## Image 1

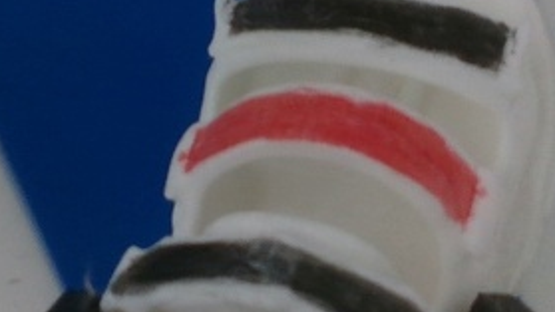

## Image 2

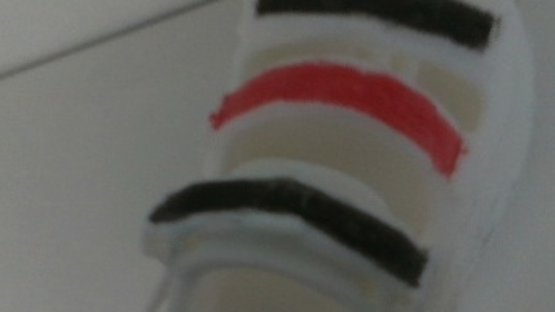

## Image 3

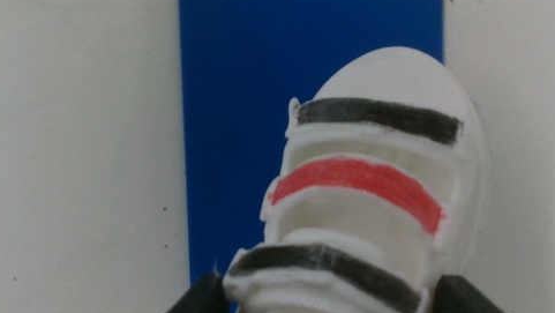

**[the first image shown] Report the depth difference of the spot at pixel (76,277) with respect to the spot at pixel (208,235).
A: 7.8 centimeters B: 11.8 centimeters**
A

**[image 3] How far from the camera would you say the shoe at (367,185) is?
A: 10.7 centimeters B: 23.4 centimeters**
A

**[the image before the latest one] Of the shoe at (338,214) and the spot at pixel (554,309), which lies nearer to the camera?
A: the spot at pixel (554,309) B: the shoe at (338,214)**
B

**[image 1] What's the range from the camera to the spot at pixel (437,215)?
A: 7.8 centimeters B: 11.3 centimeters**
B

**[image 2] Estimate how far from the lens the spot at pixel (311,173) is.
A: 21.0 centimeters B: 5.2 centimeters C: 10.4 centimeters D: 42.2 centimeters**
C

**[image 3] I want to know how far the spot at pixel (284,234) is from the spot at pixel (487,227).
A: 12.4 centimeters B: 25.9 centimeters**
A

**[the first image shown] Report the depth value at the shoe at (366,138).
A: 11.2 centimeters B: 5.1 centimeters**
A

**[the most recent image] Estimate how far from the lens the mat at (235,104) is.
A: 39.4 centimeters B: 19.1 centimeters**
B

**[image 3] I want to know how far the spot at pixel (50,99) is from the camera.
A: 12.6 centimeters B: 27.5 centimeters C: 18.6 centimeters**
C

